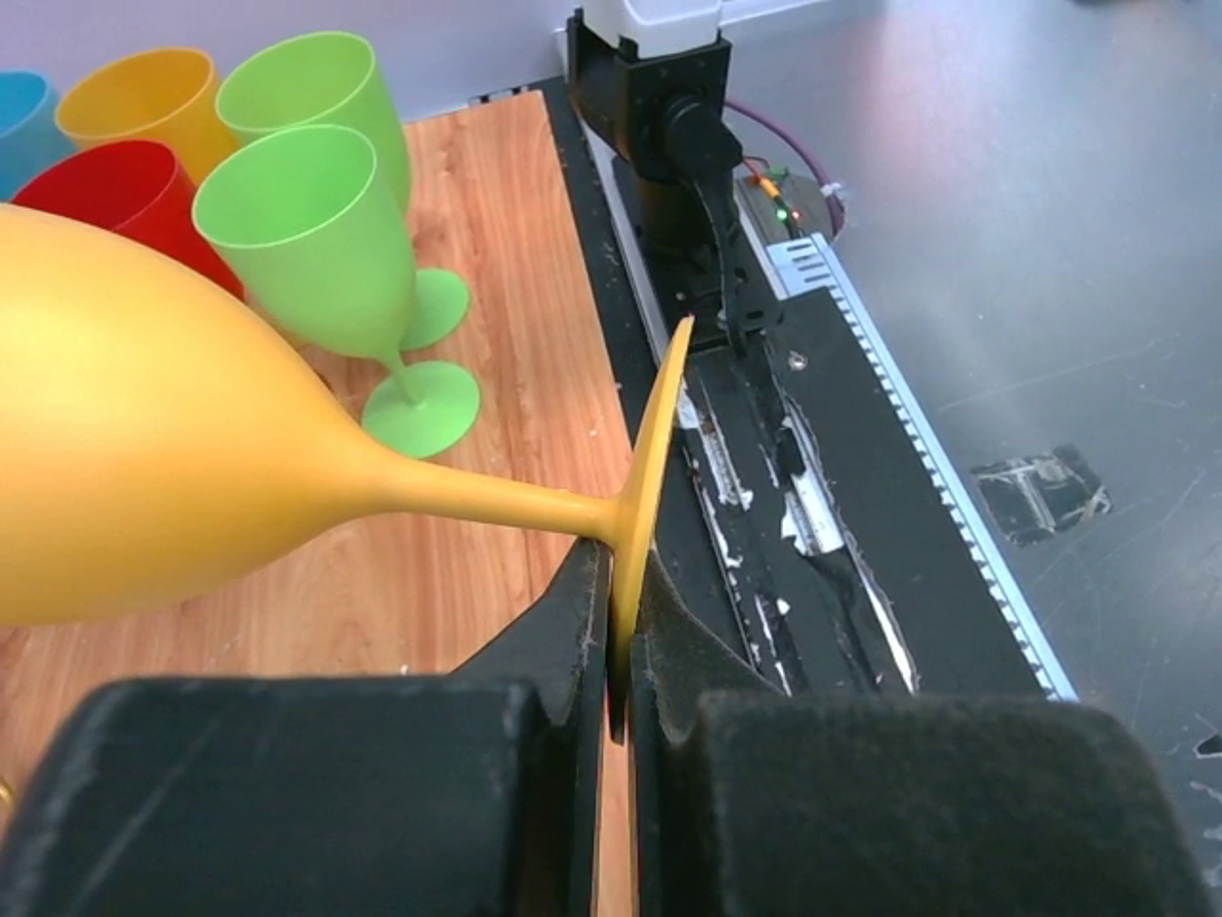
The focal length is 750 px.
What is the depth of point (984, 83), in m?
0.558
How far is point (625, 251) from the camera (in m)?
0.516
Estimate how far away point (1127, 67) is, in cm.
54.3
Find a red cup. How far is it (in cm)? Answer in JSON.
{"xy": [128, 190], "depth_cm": 36.9}
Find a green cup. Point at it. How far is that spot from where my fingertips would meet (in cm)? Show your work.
Where the fingertips would meet: at (619, 558), depth ≈ 14.9 cm
Green cup: at (298, 211), depth ≈ 35.9 cm
Forward = object depth - fingertip depth = 35.9 - 14.9 = 21.0 cm
Right of the fingertips ≈ -15.6 cm
Down from the fingertips ≈ -14.2 cm
Distance = sqrt(forward^2 + right^2 + down^2) = sqrt(21.0^2 + (-15.6)^2 + (-14.2)^2) = 29.8 cm
